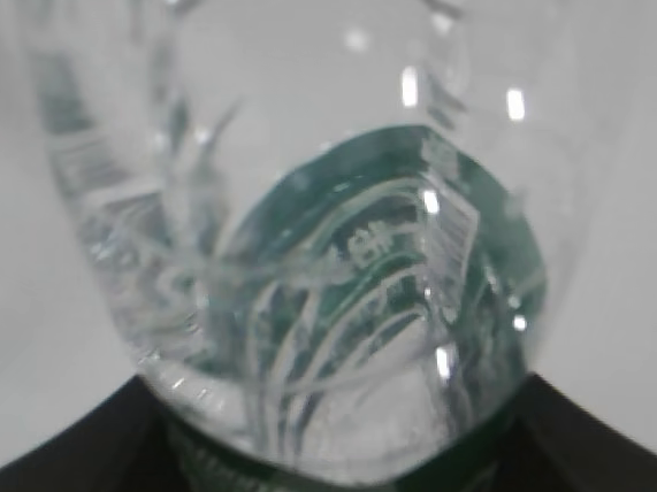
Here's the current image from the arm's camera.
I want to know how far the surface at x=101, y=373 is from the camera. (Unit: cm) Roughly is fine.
28 centimetres.
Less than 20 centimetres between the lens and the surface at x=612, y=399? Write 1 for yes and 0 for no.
0
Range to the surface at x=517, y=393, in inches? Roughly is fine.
4 inches.
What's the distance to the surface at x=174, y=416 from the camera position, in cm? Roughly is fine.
9 centimetres.
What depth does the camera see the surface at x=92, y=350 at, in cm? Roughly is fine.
27 centimetres.
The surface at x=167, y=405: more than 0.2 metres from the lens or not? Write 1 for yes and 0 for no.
0
